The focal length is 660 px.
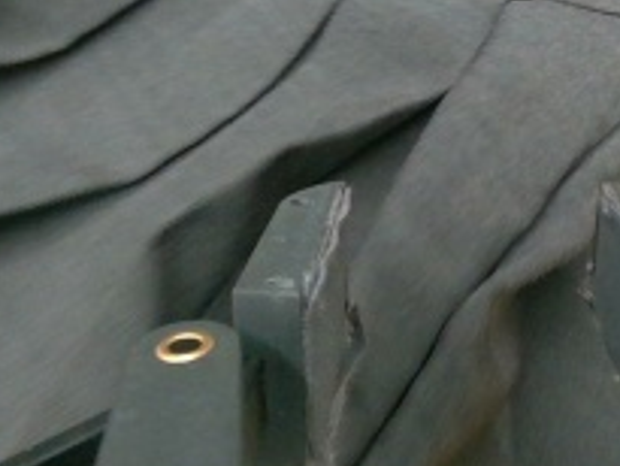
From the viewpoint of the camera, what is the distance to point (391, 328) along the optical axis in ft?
0.502

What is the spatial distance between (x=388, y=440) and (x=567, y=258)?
2.50 inches

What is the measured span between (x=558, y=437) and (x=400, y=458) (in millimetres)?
34

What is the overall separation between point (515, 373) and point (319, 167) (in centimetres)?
8.4

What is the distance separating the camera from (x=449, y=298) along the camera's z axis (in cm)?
15.9

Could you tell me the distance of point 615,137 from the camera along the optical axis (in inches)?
6.89

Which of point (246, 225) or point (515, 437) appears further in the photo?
point (246, 225)

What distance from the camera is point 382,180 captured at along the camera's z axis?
7.42 inches

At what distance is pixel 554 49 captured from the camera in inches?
7.47

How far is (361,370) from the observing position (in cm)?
14.6

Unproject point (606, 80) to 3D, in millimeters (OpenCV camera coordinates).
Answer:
(87, -45, 181)

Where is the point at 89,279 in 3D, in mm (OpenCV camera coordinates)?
(-57, 12, 187)

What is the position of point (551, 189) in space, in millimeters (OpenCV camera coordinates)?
(65, -12, 169)

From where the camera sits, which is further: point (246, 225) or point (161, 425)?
point (246, 225)

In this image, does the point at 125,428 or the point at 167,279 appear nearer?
the point at 125,428

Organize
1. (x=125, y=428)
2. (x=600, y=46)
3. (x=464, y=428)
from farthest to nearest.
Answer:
(x=600, y=46) > (x=464, y=428) > (x=125, y=428)

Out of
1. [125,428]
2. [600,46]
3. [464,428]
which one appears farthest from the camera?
[600,46]

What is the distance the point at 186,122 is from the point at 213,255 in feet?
0.165

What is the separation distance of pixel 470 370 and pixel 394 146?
7.7cm

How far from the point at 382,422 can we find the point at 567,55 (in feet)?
0.400

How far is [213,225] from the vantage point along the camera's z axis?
18.9 cm

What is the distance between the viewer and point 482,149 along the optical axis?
6.94 inches

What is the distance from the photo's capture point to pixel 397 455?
13.1 cm
